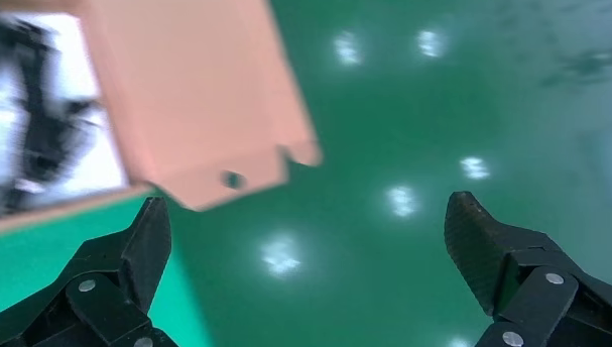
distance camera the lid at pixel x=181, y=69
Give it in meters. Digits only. 0.487
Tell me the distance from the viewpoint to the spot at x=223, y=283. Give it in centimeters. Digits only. 52.1
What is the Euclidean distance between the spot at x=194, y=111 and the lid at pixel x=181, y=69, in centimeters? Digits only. 4.9
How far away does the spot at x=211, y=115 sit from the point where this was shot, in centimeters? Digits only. 50.3
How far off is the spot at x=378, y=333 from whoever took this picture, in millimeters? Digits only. 668
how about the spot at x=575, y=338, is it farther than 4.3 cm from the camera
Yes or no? yes
